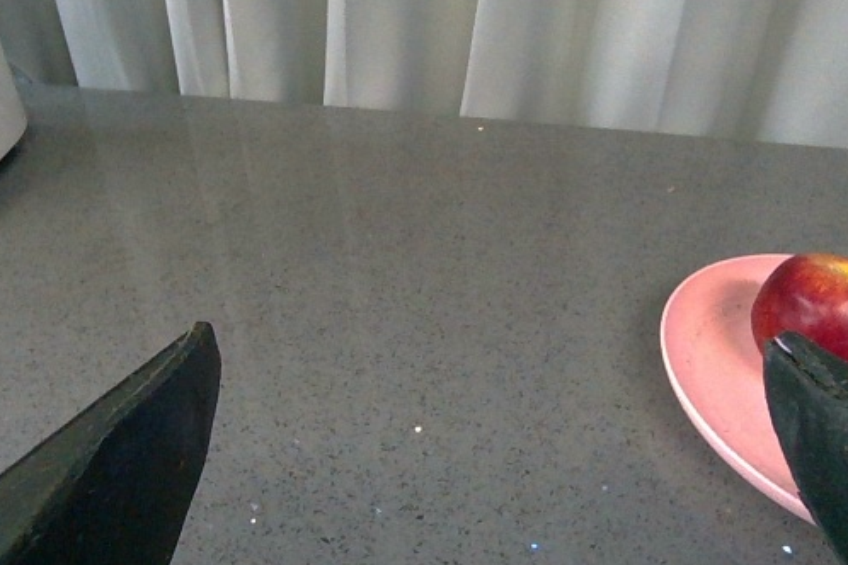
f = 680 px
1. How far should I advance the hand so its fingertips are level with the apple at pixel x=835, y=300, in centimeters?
22.7 cm
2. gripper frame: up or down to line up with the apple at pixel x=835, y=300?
down
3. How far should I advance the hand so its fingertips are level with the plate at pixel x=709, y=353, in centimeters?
25.0 cm
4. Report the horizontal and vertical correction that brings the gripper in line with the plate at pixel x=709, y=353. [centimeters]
right by 17.4 cm / down by 22.6 cm
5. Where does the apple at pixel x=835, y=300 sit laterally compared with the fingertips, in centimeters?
right by 22.5 cm
